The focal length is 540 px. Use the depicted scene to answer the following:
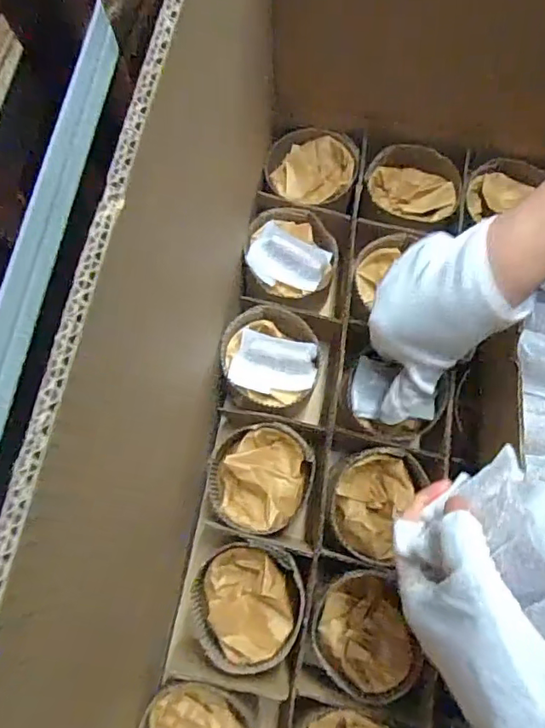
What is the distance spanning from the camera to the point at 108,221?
0.617 feet

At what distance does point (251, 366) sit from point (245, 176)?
184 mm

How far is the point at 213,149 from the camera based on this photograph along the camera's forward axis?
48.6 centimetres

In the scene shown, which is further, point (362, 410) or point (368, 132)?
point (368, 132)

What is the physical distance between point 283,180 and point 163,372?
0.22 meters

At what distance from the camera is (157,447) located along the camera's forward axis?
0.52 meters

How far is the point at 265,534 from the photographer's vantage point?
417mm

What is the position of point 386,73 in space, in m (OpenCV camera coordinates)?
(0.097, -0.247, 0.457)

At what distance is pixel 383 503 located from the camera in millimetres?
439

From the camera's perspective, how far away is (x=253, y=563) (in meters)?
0.43

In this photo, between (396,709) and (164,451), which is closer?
(396,709)

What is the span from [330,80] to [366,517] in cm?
37.1

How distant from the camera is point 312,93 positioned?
1.564 ft

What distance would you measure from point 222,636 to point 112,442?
202mm

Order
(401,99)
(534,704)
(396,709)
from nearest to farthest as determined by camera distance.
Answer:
(534,704) < (396,709) < (401,99)

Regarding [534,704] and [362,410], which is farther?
[362,410]

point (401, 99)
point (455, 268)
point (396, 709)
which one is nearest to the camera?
point (455, 268)

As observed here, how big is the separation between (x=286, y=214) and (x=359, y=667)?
0.38m

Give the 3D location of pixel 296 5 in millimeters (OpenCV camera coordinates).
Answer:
(19, -275, 412)

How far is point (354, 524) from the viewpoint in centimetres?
43.1

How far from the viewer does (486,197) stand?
0.51m

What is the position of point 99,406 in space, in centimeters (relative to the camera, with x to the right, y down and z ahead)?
(-16.2, 3.9, 50.1)

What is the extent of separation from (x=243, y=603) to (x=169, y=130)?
40.0 cm
